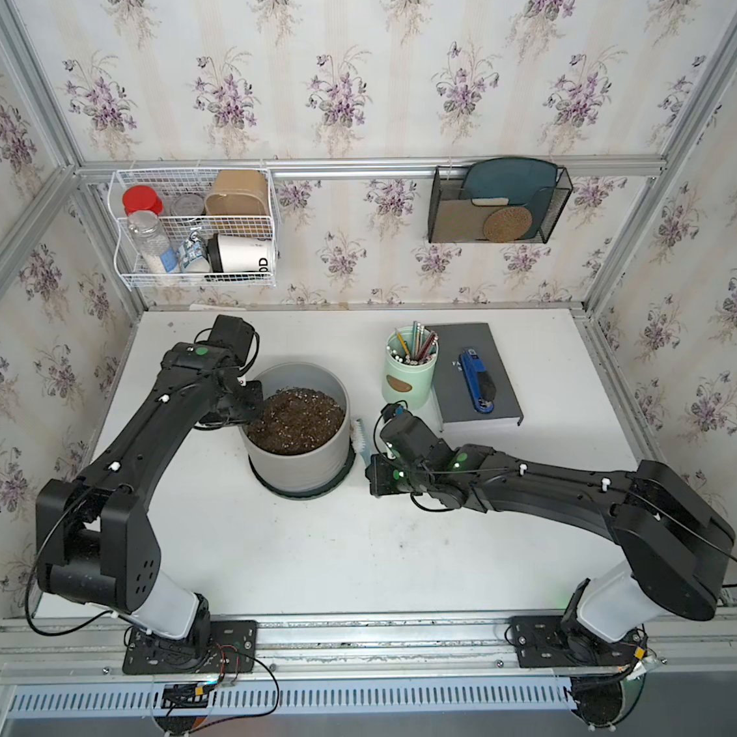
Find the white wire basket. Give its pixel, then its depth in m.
(172, 232), 0.958 m
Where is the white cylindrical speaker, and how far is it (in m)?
(225, 253), 0.942 m
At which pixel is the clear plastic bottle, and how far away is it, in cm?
(150, 243), 92.6 cm
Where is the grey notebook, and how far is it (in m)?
(472, 384), 1.010 m
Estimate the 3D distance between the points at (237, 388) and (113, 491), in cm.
26.6
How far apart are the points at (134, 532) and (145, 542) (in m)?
0.027
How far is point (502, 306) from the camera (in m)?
1.266
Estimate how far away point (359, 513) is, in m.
0.900
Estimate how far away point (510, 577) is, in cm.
82.7
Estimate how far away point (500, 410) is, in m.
0.984
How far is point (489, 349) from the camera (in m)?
1.106
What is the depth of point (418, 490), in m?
0.712
